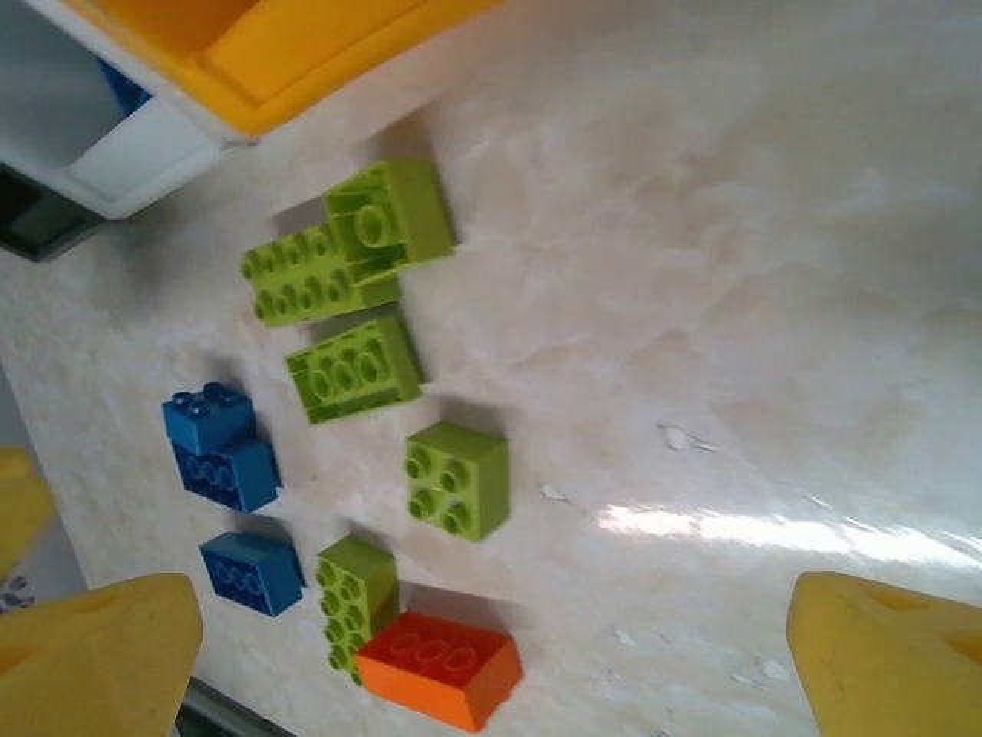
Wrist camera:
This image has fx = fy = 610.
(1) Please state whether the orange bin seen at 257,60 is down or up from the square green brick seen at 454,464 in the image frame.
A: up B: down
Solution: A
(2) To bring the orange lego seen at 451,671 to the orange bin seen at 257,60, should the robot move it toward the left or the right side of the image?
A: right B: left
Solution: B
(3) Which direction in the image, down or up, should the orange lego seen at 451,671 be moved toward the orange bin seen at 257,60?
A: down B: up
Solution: B
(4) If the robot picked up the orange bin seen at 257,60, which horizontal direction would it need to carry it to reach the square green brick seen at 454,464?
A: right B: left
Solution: A
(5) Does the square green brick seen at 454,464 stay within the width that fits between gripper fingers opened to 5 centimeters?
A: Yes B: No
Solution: A
